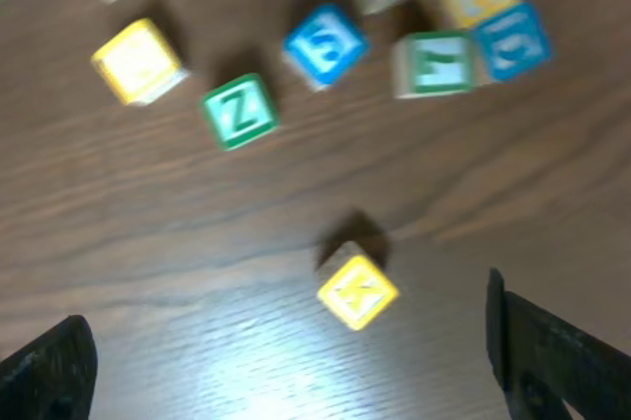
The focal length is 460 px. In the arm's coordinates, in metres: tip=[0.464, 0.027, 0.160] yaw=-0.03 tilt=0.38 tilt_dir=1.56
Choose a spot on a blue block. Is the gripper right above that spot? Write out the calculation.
Blue block: at (512, 38)
Spot straight below the gripper: (280, 224)
Gap right in the picture: about 0.114 m
Gap up in the picture: about 0.098 m
Picture right, in the arm's axes = (cos(yaw), sin(yaw)) = (cos(-0.03), sin(-0.03)) = (1.000, -0.030)
Picture up, in the arm's axes = (-sin(yaw), cos(yaw)) = (0.030, 1.000)
Move = gap right * picture right + gap up * picture up = 0.114 * (1.000, -0.030) + 0.098 * (0.030, 1.000) = (0.117, 0.095) m
New position = tip + move = (0.464, 0.027) + (0.117, 0.095) = (0.581, 0.122) m
Distance to move = sqrt(0.117^2 + 0.095^2) = 0.151 m
Lined up (within 0.02 m)? 0.151 >= 0.02, so no
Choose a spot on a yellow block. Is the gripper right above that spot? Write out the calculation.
Yellow block: at (357, 293)
Spot straight below the gripper: (280, 224)
Gap right in the picture: about 0.040 m
Gap up in the picture: about -0.031 m
Picture right, in the arm's axes = (cos(yaw), sin(yaw)) = (cos(-0.03), sin(-0.03)) = (1.000, -0.030)
Picture up, in the arm's axes = (-sin(yaw), cos(yaw)) = (0.030, 1.000)
Move = gap right * picture right + gap up * picture up = 0.040 * (1.000, -0.030) + (-0.031) * (0.030, 1.000) = (0.039, -0.032) m
New position = tip + move = (0.464, 0.027) + (0.039, -0.032) = (0.503, -0.005) m
Distance to move = sqrt(0.039^2 + (-0.032)^2) = 0.050 m
Lined up (within 0.02 m)? 0.050 >= 0.02, so no
